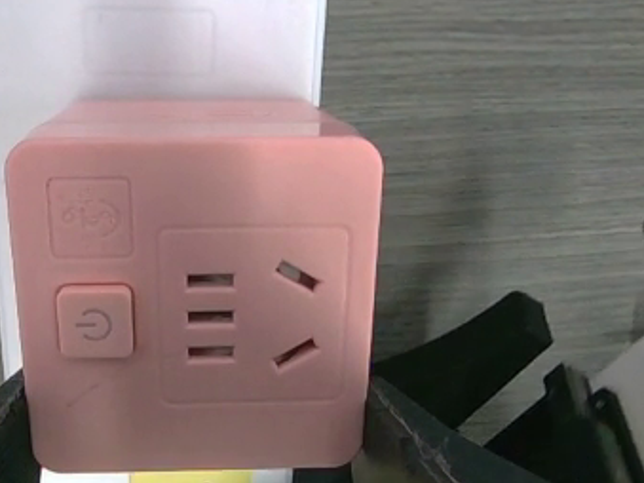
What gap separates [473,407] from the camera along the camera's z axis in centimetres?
23.5

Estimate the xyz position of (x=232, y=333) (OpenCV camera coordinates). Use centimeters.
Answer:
(-1.5, 1.5, 12.2)

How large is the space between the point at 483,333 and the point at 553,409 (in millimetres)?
31

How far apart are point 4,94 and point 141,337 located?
0.076 meters

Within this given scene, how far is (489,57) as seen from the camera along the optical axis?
0.275m

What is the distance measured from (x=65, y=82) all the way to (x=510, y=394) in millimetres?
209

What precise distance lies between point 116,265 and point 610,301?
235mm

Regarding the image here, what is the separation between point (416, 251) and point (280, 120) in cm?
15.2

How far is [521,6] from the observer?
0.905 feet

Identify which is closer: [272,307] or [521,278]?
[272,307]

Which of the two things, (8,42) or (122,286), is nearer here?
(122,286)

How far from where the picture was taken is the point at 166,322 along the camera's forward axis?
0.391 feet

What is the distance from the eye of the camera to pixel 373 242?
0.123m

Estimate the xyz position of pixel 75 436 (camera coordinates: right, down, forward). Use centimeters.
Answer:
(-4.2, 3.3, 12.2)

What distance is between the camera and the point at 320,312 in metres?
0.124

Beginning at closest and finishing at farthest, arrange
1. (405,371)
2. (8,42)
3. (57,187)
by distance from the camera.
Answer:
(57,187) → (8,42) → (405,371)

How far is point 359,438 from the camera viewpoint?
0.132 m

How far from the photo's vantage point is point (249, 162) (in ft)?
0.379

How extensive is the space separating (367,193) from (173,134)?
32 millimetres

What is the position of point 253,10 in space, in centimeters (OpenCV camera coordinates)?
(-1.5, -5.1, 16.8)

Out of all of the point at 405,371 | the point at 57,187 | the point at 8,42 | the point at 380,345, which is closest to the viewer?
the point at 57,187

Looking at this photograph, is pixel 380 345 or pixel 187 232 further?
pixel 380 345

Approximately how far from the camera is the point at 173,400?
0.404ft
